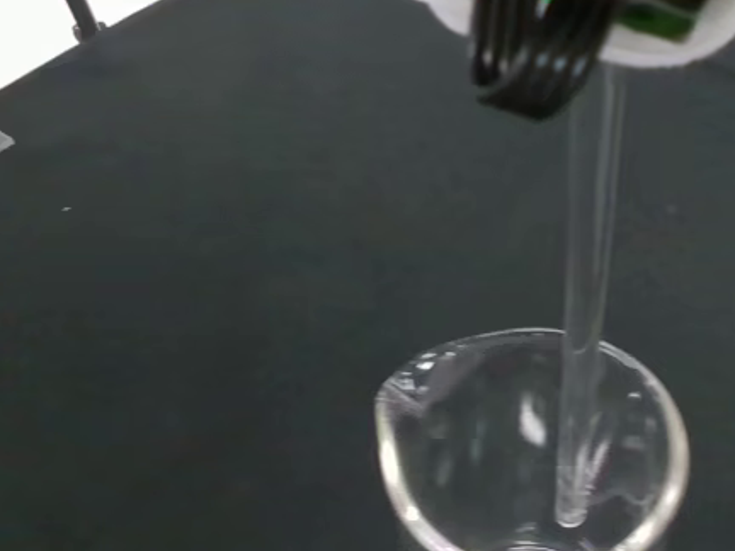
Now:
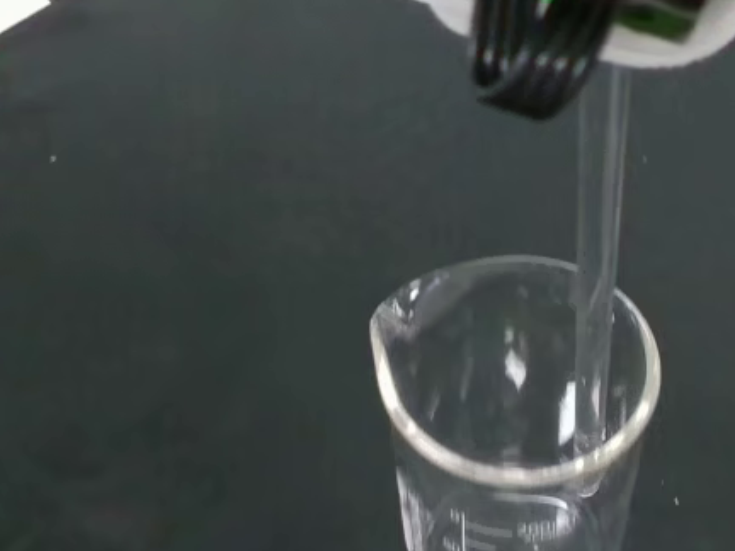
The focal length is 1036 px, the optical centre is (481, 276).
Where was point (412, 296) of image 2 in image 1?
[423, 369]
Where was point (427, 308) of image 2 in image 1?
[439, 382]
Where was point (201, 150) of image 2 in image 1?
[215, 201]
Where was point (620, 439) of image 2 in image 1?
[647, 530]
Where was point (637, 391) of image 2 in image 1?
[663, 471]
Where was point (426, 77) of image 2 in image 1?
[446, 126]
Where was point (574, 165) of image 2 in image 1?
[597, 219]
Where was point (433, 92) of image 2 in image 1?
[453, 142]
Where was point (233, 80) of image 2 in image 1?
[250, 129]
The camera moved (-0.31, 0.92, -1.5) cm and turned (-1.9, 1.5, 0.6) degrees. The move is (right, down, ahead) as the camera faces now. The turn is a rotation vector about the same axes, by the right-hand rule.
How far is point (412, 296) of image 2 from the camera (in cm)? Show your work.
Same point in image 1: (423, 369)
Lens distortion: small
With the camera's turn undone = (423, 369) rotated by (1.9, -1.5, -0.6) degrees = (397, 335)
Shift in y = 335 - 296 = 39 px
Pixels from centre = 335 - 276 = 59 px
Depth = (focal length × move down - pixels from centre × move ahead) / shift = (1036 × 0.92 - 59 × (-1.5)) / 39 = (953.12 - (-88.5)) / 39 = 1041.62 / 39 = 26.7 cm
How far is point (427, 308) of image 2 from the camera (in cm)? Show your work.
Same point in image 1: (439, 382)
Lens distortion: small
With the camera's turn undone = (439, 382) rotated by (1.9, -1.5, -0.6) degrees = (413, 348)
Shift in y = 348 - 308 = 40 px
Pixels from centre = 348 - 276 = 72 px
Depth = (focal length × move down - pixels from centre × move ahead) / shift = (1036 × 0.92 - 72 × (-1.5)) / 40 = (953.12 - (-108)) / 40 = 1061.12 / 40 = 26.5 cm
